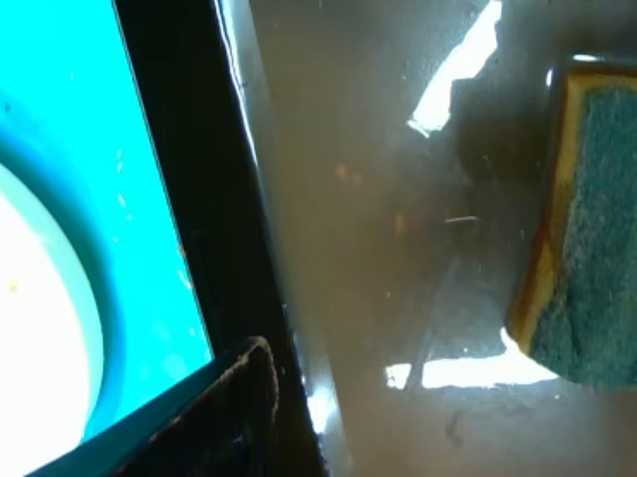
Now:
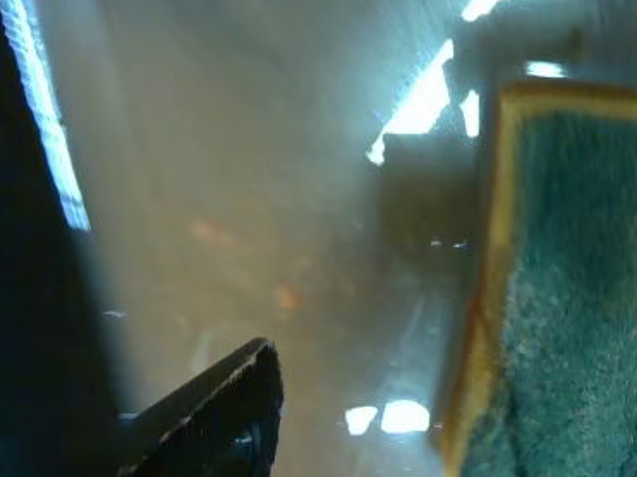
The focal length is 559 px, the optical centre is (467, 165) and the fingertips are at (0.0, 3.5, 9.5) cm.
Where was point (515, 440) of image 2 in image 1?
[571, 317]
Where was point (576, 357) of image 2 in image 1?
[616, 257]
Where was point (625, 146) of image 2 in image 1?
out of view
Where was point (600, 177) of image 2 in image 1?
out of view
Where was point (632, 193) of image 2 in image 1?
out of view
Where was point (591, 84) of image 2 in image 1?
[632, 69]
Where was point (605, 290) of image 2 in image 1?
out of view
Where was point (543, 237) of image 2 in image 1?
[595, 175]
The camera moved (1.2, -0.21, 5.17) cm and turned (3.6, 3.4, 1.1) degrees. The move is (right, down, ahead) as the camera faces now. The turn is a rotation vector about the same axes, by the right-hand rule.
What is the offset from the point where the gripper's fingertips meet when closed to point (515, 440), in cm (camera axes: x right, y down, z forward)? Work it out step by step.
In image 1: (571, 317)
Lens distortion: small
Corrected for the turn = (571, 317) rotated by (-3.6, -3.4, -1.1) degrees = (542, 352)
Disparity in y = 352 - 440 = -88 px
Pixels from centre = 352 - 165 = 187 px
Depth = (focal length × move down - pixels from centre × move ahead) / disparity = (559 × (-0.21) - 187 × 5.17) / (-88) = (-117.39 - 966.79) / (-88) = -1084.18 / (-88) = 12.3 cm
Right of the camera = (x - centre x) × depth / focal length = (515 - 467) × 12.3 / 559 = 1.1 cm
Down from the camera = (y - centre y) × depth / focal length = (440 - 165) × 12.3 / 559 = 6.1 cm
From the fingertips = (right, down, depth) - fingertips = (1.1, 6.1, 12.3) - (0.0, 3.5, 9.5) = (1.1, 2.6, 2.8) cm
Would closing now pinch that exact spot? no
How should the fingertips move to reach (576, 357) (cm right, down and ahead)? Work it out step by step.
In image 1: (616, 257)
Lens distortion: small
Corrected for the turn = (616, 257) rotated by (-3.6, -3.4, -1.1) degrees = (585, 289)
Disparity in y = 289 - 357 = -68 px
Pixels from centre = 289 - 165 = 124 px
Depth = (focal length × move down - pixels from centre × move ahead) / disparity = (559 × (-0.21) - 124 × 5.17) / (-68) = (-117.39 - 641.08) / (-68) = -758.47 / (-68) = 11.2 cm
Right of the camera = (x - centre x) × depth / focal length = (576 - 467) × 11.2 / 559 = 2.2 cm
Down from the camera = (y - centre y) × depth / focal length = (357 - 165) × 11.2 / 559 = 3.8 cm
From the fingertips = (right, down, depth) - fingertips = (2.2, 3.8, 11.2) - (0.0, 3.5, 9.5) = (2.2, 0.3, 1.7) cm
Would closing now pinch that exact spot? maybe
